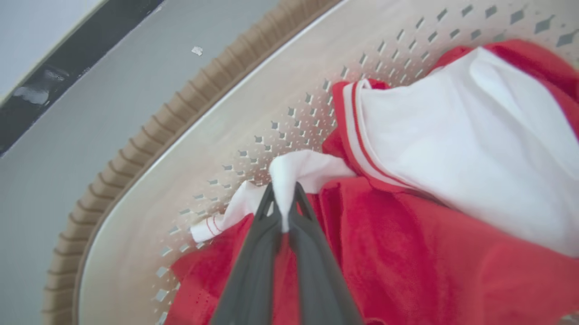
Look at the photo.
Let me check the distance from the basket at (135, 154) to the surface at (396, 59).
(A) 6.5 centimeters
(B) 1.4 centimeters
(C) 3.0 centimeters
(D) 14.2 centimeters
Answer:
D
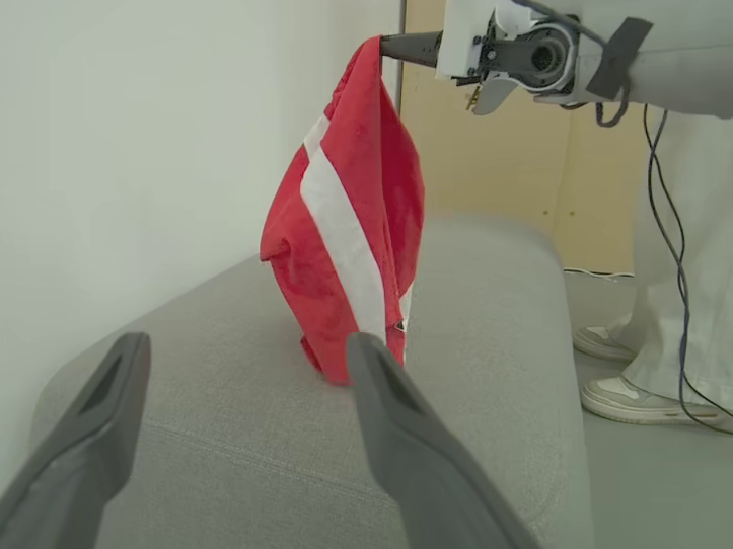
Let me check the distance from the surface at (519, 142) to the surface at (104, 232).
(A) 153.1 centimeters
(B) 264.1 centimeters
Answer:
A
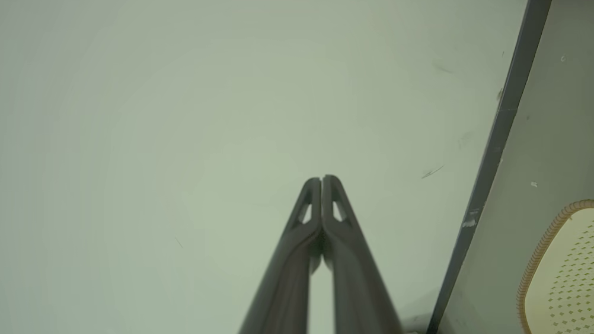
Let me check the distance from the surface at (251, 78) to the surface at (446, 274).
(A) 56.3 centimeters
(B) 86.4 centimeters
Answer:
B
